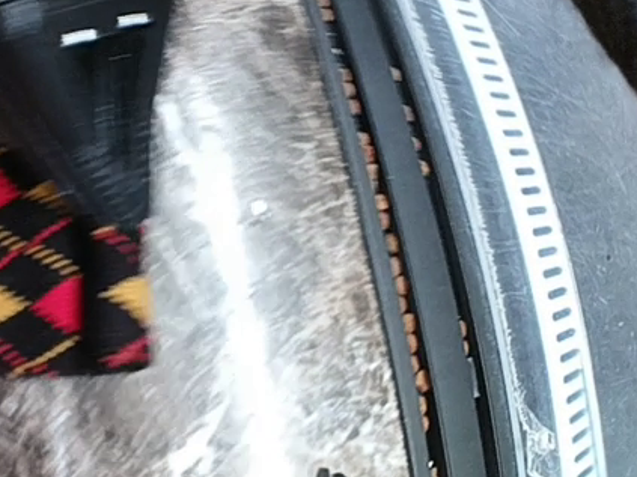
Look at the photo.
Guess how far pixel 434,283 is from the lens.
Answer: 21.7 centimetres.
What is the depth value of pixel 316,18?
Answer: 22.6 centimetres.
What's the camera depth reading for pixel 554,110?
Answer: 28.8 centimetres.
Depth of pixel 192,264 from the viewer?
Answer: 17.4 centimetres.
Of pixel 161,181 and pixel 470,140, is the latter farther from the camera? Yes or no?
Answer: Yes.
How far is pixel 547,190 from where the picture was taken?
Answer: 26.3 centimetres.
